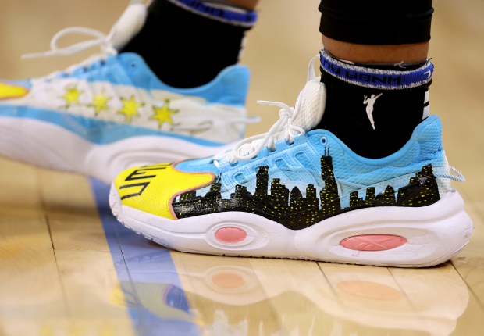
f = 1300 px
From end to end, how long is the white basketball sneaker at (304,198)?
11.4 inches
Test: the black sock at (377,94) width greater than 5 inches?
No
What's the z-distance of the blue ribbed sock cuff at (375,74) from the camera?
40.9 inches
What size is the blue ribbed sock cuff at (375,74) along its longest edge?
3.5 inches
How much does the white midsole at (319,237) measure along its longest side?
11.7 inches
